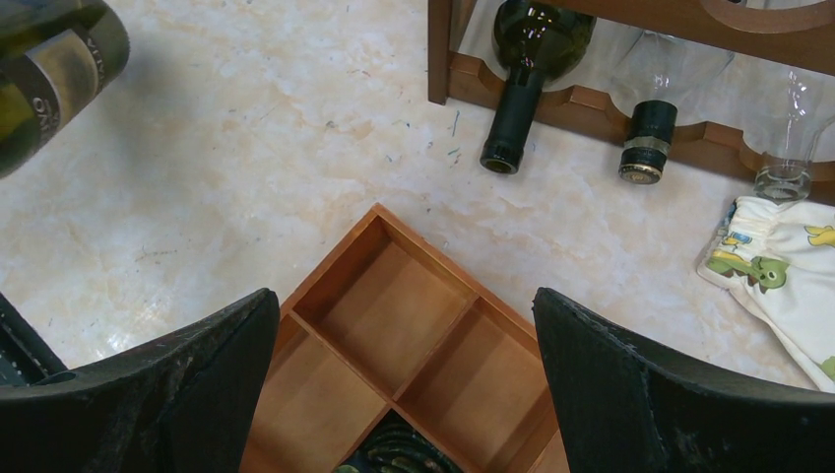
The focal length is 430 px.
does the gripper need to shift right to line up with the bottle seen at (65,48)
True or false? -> false
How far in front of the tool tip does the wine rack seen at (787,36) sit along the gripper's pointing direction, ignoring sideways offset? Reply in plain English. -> The approach depth from the fingertips to the wine rack seen at (787,36) is about 13.3 cm.
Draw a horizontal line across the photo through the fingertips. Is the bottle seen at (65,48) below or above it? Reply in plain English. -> The bottle seen at (65,48) appears above the fingertips in the photo.
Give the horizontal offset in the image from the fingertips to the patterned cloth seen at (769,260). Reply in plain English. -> Measured left/right from the fingertips, the patterned cloth sits 24.3 cm to the right.
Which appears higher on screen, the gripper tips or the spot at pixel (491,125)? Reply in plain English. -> In the photo, the spot at pixel (491,125) appears higher than the gripper tips.
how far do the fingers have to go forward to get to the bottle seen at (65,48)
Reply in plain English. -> The remaining forward travel before the fingers are even with the bottle seen at (65,48) is 17.0 cm.
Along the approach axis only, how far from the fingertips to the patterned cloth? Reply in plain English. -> Projected onto the approach axis, the distance from the fingertips to the patterned cloth comes to 9.2 cm.
